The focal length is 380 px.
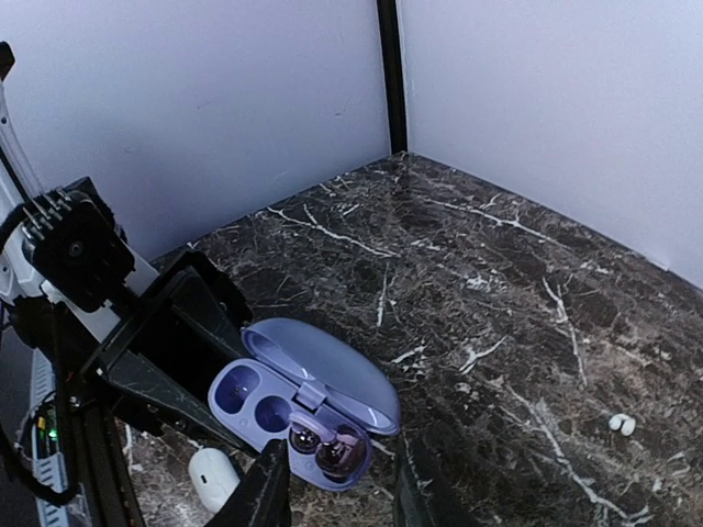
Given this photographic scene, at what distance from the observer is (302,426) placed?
12.2 cm

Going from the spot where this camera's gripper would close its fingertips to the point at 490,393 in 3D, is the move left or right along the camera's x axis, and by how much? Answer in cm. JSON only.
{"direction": "right", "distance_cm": 14.6}

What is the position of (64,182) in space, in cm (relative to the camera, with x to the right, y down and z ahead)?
(-45.6, -13.5, 49.6)

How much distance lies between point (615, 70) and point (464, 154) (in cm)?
37.5

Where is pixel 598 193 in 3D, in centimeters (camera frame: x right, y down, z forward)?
(41.9, -11.5, 50.9)

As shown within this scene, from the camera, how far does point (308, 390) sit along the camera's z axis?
125mm

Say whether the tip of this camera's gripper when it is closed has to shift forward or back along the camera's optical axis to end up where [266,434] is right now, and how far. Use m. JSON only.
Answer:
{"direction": "forward", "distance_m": 0.025}

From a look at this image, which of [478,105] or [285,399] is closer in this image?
[285,399]

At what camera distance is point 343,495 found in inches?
10.87

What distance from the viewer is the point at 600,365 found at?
330 mm

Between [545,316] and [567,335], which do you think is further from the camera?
[545,316]

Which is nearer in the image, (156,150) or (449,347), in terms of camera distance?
(449,347)

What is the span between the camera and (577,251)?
479mm

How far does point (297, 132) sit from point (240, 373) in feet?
2.199

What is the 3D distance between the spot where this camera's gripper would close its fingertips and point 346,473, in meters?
0.030

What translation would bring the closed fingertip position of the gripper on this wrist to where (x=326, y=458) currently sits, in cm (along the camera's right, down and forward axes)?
(-0.5, 1.4, 2.4)

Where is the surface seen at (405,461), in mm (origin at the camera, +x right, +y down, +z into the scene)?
(16, 48, 82)

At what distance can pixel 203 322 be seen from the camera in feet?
0.531

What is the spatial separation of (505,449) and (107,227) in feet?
1.108

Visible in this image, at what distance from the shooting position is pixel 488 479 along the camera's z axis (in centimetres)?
26.8

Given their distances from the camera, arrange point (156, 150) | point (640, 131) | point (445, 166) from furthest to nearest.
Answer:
point (445, 166) → point (156, 150) → point (640, 131)

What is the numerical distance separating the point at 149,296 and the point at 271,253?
1.282 ft

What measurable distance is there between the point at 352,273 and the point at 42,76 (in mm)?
571

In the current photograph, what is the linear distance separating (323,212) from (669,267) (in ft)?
1.938

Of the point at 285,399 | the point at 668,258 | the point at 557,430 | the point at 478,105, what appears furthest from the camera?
the point at 478,105

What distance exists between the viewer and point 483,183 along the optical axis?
665mm

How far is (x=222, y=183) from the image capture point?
0.680 metres
